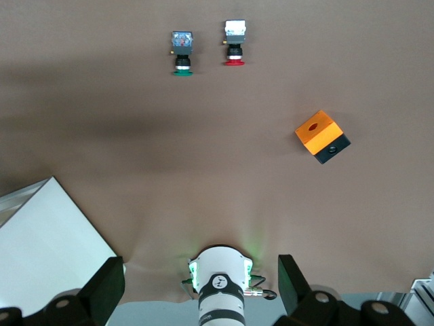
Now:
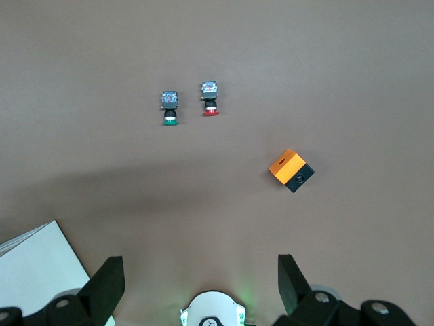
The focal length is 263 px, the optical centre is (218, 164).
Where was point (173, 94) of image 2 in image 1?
[188, 36]
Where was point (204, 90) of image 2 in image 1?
[228, 32]
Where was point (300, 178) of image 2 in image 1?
[332, 149]
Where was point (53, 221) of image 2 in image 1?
[52, 178]
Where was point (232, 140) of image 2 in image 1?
[257, 96]
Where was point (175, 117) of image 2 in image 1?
[189, 66]
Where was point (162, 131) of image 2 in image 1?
[171, 82]
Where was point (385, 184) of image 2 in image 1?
[421, 154]
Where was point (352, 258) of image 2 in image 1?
[365, 222]
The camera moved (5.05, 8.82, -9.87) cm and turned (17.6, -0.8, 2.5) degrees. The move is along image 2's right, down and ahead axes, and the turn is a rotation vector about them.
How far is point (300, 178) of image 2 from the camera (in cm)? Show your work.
Same point in image 1: (332, 149)
Lens distortion: small
With the camera's turn undone = (332, 149) rotated by (-17.6, 0.8, -2.5) degrees = (341, 226)
Disparity in y = 226 - 178 = 48 px
Pixels from centre = 226 - 164 = 62 px
Depth = (focal length · move down - pixels from centre · move ahead) / disparity = (263 · 8.82 - 62 · (-9.87)) / 48 = (2319.66 - (-611.94)) / 48 = 2931.6 / 48 = 61.1 cm
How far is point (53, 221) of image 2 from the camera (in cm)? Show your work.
Same point in image 1: (52, 178)
Lens distortion: small
With the camera's turn undone = (52, 178) rotated by (-17.6, 0.8, -2.5) degrees = (48, 270)
Disparity in y = 270 - 221 = 49 px
Pixels from centre = 270 - 164 = 106 px
Depth = (focal length · move down - pixels from centre · move ahead) / disparity = (263 · 8.82 - 106 · (-9.87)) / 49 = (2319.66 - (-1046.22)) / 49 = 3365.88 / 49 = 68.7 cm
